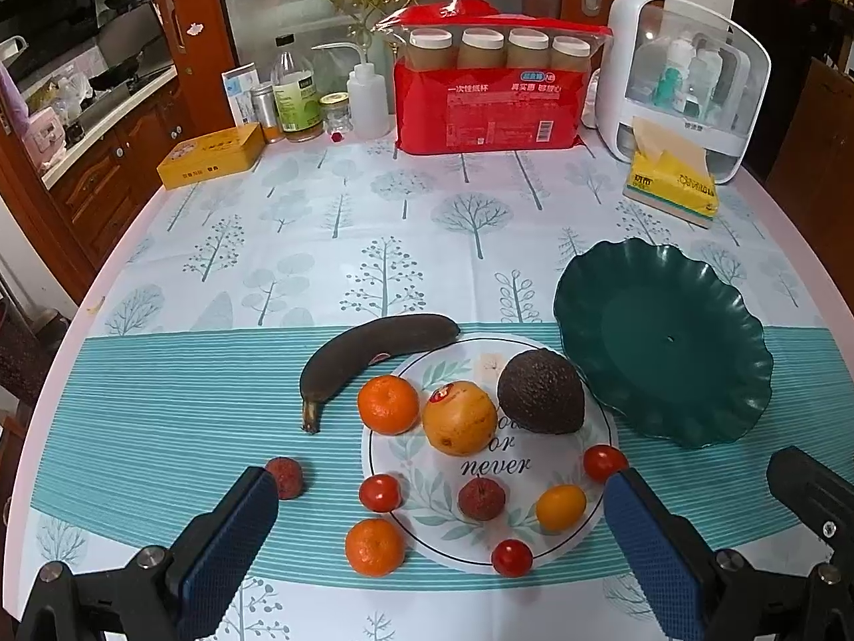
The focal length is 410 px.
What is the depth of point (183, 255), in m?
0.450
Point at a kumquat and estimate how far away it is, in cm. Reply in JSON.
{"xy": [561, 509], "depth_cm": 25.1}
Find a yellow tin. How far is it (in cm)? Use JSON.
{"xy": [208, 158], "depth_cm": 53.3}
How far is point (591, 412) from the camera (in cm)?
31.8
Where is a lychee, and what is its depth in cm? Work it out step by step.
Location: (482, 499)
Endpoints: (457, 495), (505, 503)
Size in pixels = √((505 - 457)² + (503 - 495)²) = 49 px
True size ≈ 3.3 cm
Depth = focal length · true size / size in pixels = 410 · 3.3 / 49 = 27.6 cm
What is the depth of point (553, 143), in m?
0.556
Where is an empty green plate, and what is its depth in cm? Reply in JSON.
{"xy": [666, 338], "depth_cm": 35.1}
